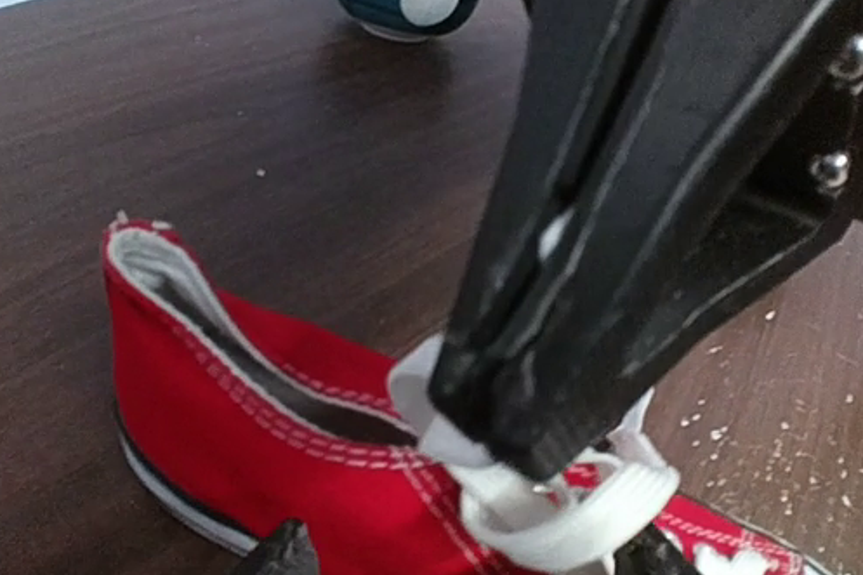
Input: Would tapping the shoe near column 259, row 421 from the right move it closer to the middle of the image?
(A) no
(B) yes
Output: (A) no
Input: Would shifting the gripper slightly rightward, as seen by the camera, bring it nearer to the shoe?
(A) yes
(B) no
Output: (B) no
